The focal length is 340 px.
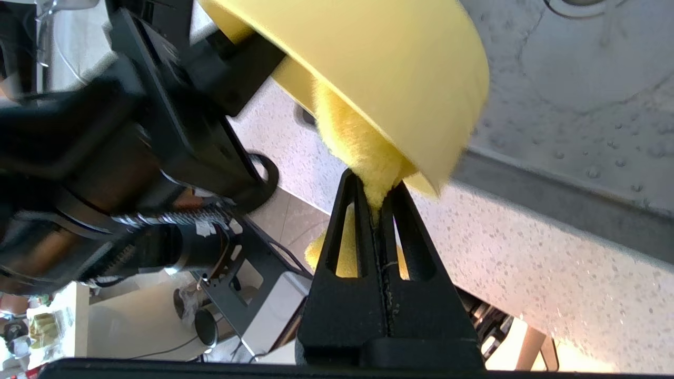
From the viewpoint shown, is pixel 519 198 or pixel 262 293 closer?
pixel 519 198

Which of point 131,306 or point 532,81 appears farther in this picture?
point 131,306

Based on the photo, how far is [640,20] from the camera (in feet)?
1.37

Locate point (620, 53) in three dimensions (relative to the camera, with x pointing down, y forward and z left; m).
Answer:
(-0.174, 0.430, -0.361)

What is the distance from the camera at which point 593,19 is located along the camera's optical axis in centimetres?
44.3

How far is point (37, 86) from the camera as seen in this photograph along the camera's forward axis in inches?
40.79

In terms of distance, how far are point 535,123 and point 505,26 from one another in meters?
0.15

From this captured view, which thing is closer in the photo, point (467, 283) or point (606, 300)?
point (606, 300)

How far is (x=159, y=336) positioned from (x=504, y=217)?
6.360 ft

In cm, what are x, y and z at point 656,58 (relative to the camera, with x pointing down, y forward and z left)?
(-16.0, 41.0, -38.8)

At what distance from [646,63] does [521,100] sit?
140mm

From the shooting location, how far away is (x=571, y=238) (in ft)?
0.98

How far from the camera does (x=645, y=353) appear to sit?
0.910 ft

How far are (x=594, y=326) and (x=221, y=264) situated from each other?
0.51 meters

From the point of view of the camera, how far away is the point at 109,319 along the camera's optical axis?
1.78 metres

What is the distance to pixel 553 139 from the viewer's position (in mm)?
480

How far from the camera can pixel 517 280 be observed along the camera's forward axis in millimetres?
329

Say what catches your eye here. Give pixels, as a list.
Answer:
- sponge [364, 152]
